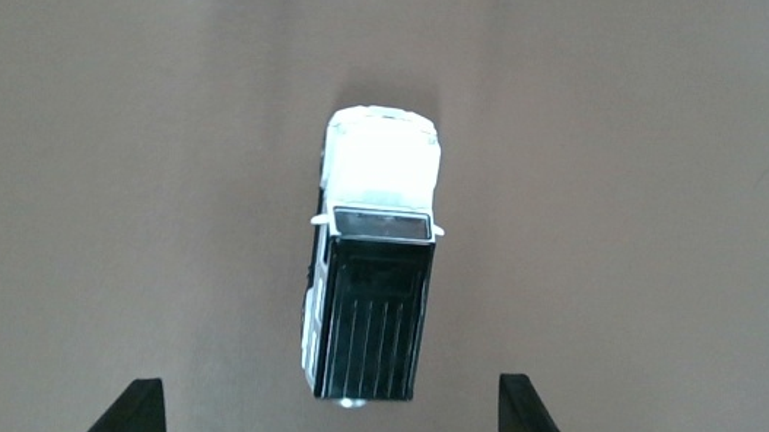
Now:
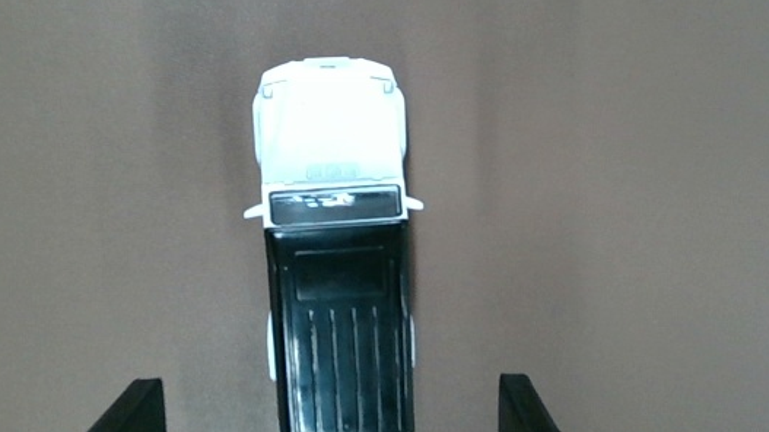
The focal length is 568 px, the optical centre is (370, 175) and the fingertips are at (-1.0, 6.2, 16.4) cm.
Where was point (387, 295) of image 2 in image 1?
[412, 297]
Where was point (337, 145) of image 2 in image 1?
[388, 178]
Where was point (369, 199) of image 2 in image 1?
[407, 222]
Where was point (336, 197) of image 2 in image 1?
[383, 218]
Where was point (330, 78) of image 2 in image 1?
[390, 126]
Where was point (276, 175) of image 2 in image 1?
[339, 194]
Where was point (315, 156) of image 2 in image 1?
[371, 184]
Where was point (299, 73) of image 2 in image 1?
[367, 118]
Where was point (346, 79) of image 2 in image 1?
[402, 129]
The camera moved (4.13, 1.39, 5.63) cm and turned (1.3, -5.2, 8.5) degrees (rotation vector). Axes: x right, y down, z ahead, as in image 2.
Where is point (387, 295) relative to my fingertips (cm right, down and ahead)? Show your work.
Same point in image 1: (412, 297)
Lens distortion: small
Without the rotation = (412, 297) rotated by (-1.3, 5.2, -8.5) degrees = (483, 301)
Disparity in x = 483 - 387 = 96 px
Pixels from centre = 483 - 370 = 113 px
Depth = (focal length * move right - pixels from centre * move ahead) / disparity = (568 * 4.13 - 113 * 5.63) / 96 = (2345.84 - 636.19) / 96 = 1709.65 / 96 = 17.8 cm
Right of the camera = (x - centre x) * depth / focal length = (387 - 370) * 17.8 / 568 = 0.5 cm
Down from the camera = (y - centre y) * depth / focal length = (295 - 175) * 17.8 / 568 = 3.8 cm
Offset = (right, down, depth) - fingertips = (0.5, 3.8, 17.8) - (-1.0, 6.2, 16.4) = (1.5, -2.4, 1.4) cm
Between the fingers? no
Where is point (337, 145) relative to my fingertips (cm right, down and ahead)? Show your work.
Same point in image 1: (388, 178)
Lens distortion: small
Without the rotation = (388, 178) rotated by (-1.3, 5.2, -8.5) degrees = (441, 184)
Disparity in x = 441 - 337 = 104 px
Pixels from centre = 441 - 370 = 71 px
Depth = (focal length * move right - pixels from centre * move ahead) / disparity = (568 * 4.13 - 71 * 5.63) / 104 = (2345.84 - 399.73) / 104 = 1946.11 / 104 = 18.7 cm
Right of the camera = (x - centre x) * depth / focal length = (337 - 370) * 18.7 / 568 = -1.1 cm
Down from the camera = (y - centre y) * depth / focal length = (145 - 175) * 18.7 / 568 = -1.0 cm
Offset = (right, down, depth) - fingertips = (-1.1, -1.0, 18.7) - (-1.0, 6.2, 16.4) = (-0.1, -7.2, 2.3) cm
Between the fingers? no
